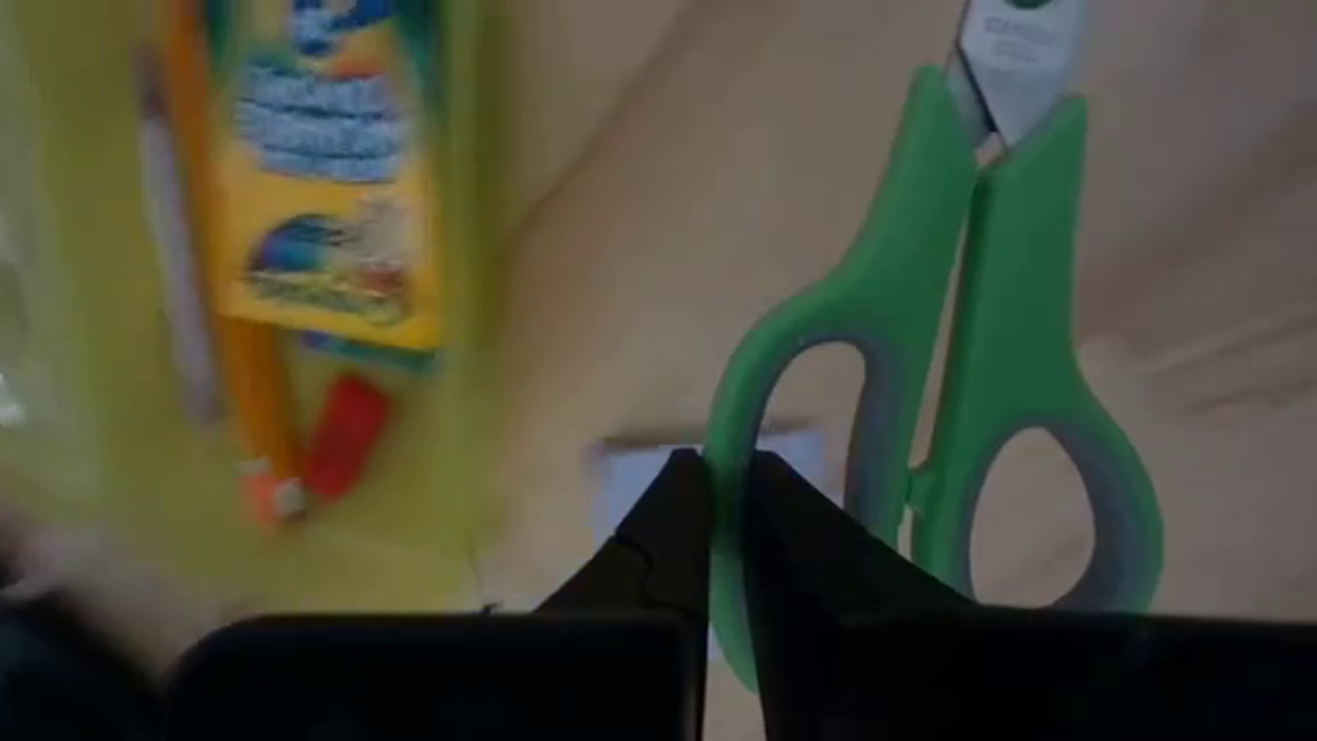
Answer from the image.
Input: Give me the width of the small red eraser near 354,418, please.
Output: 1.9 centimetres.
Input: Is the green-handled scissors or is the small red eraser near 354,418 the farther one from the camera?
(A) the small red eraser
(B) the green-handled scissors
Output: A
